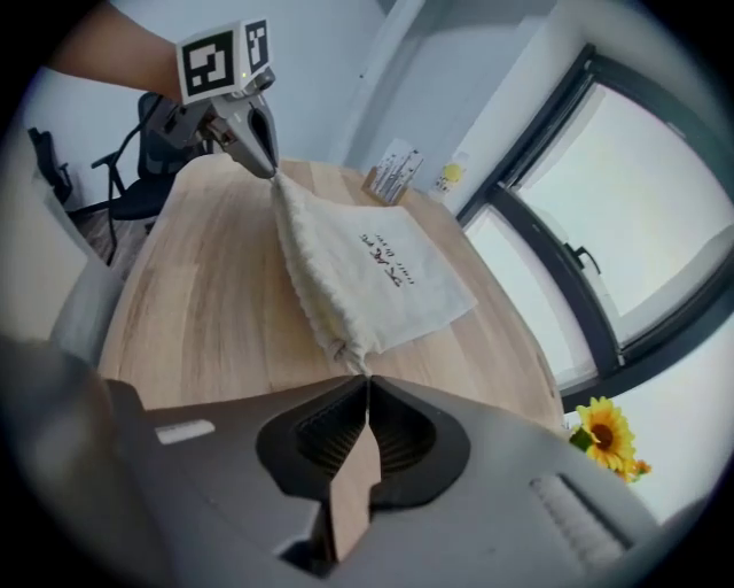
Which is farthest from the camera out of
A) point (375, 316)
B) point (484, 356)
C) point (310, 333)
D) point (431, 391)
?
point (484, 356)

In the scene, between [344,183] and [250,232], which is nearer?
[250,232]

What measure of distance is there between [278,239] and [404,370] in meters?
0.215

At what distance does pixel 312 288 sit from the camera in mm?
165

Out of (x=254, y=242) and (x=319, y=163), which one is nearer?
(x=254, y=242)

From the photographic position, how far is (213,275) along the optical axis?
0.143 metres

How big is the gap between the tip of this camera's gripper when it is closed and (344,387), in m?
0.020

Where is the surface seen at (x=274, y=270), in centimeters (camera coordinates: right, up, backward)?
(-10.5, 2.0, -17.5)

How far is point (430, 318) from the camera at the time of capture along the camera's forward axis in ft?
0.703

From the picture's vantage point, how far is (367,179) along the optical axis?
372 millimetres

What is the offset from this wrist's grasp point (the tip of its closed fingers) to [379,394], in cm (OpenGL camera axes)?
(1.2, -0.8, 1.5)

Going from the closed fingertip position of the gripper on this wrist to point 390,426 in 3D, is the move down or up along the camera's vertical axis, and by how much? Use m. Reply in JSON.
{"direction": "down", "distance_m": 0.022}

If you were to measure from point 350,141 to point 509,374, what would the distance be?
124.3 centimetres

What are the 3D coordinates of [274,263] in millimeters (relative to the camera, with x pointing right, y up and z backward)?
(-108, 29, -180)

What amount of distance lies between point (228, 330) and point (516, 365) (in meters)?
0.427

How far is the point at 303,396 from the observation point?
0.237 feet

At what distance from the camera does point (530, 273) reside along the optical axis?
55.5 centimetres

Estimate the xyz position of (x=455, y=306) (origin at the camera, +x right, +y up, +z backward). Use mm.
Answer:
(133, -27, -252)

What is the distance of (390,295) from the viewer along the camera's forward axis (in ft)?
0.686

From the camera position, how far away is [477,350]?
0.228 meters

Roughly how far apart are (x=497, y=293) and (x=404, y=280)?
288mm

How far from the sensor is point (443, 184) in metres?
0.522

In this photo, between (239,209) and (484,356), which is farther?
(484,356)

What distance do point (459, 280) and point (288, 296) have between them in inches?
10.99

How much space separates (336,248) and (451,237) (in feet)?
1.135

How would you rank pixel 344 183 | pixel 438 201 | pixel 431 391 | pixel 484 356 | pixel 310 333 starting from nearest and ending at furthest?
pixel 431 391 → pixel 310 333 → pixel 484 356 → pixel 344 183 → pixel 438 201

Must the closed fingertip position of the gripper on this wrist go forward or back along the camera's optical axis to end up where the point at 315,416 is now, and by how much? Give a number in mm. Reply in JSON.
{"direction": "back", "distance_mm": 46}
